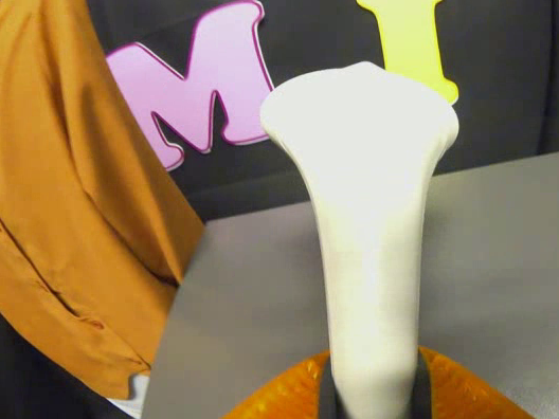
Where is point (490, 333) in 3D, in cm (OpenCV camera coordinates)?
(13.4, 9.8, 18.6)

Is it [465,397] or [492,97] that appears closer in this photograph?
[465,397]

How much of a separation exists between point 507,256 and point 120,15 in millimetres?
830

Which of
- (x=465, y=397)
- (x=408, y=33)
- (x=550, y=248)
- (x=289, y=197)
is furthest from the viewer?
(x=289, y=197)

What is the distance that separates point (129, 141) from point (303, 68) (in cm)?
46.8

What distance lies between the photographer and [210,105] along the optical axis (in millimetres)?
706

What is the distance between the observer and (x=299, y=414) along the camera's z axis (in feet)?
0.292

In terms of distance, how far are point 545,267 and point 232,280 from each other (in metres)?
0.281

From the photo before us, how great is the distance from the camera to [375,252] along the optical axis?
0.105m

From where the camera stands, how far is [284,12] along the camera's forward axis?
0.575m

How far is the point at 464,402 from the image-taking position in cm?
7.9

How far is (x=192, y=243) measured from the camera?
0.404 m

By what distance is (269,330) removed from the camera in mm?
262

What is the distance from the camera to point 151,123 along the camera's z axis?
0.737 m

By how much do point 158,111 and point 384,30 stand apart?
51.7 centimetres

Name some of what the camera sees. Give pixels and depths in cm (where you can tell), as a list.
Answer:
- white garment steamer (370,236): 10.6 cm
- brown-orange shirt (42,181)

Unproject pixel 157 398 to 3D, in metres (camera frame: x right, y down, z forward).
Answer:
(-0.115, 0.173, 0.235)

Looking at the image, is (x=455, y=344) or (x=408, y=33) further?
(x=408, y=33)
